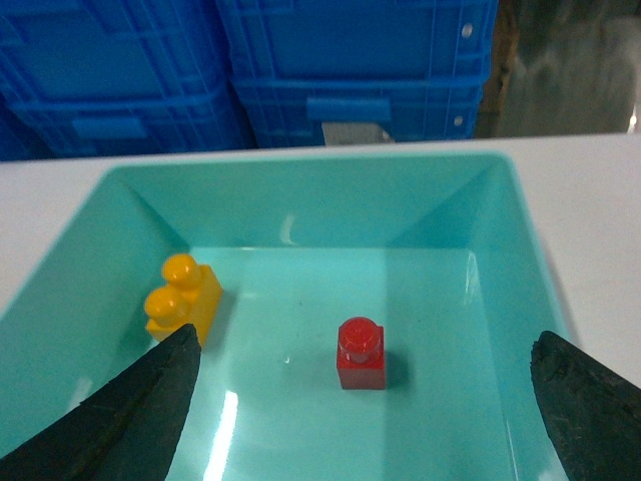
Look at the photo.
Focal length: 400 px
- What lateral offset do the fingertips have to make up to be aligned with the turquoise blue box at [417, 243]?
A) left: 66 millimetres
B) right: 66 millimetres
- B
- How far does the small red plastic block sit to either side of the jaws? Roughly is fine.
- right: 12 millimetres
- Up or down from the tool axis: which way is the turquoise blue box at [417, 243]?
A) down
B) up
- A
